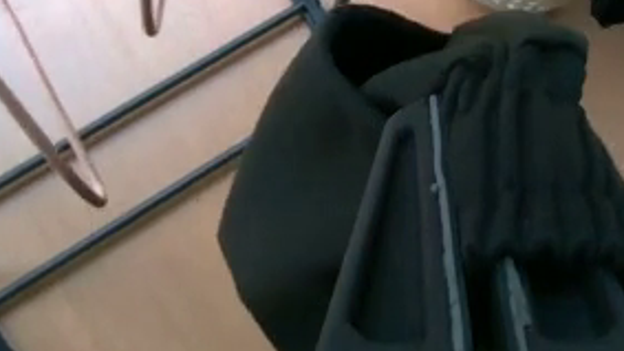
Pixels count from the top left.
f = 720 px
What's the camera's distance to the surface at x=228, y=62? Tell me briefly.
1.50 m or so.
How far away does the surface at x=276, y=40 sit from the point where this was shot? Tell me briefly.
Looks like 1.52 m.
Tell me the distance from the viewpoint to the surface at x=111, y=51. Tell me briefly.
About 1.50 m.
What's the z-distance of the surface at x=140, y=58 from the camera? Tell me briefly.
The depth is 1.50 m.
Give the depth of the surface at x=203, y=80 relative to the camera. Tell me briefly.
Approximately 1.50 m.
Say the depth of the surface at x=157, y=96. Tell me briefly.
I'd say 1.48 m.
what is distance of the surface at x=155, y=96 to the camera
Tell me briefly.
1.48 m from the camera.
